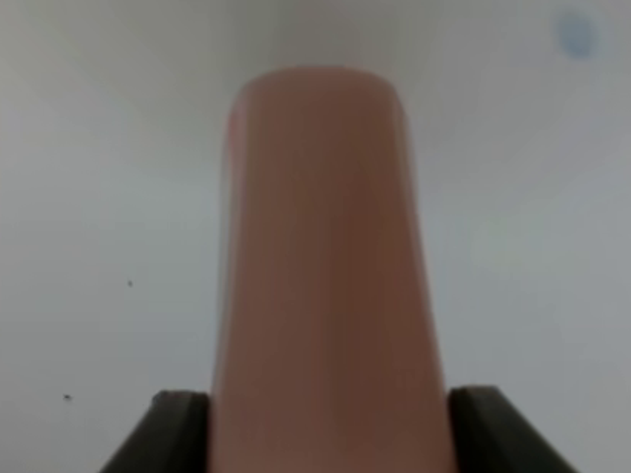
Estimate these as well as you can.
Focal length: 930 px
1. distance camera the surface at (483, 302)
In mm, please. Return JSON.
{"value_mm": 216}
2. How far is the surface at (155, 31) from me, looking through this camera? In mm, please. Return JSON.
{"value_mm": 162}
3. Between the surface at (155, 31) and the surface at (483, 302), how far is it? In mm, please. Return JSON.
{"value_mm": 100}
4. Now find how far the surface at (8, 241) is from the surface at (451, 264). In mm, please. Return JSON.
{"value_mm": 95}
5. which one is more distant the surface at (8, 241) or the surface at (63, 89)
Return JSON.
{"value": "surface at (8, 241)"}
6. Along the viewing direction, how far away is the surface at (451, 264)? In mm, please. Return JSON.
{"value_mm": 206}
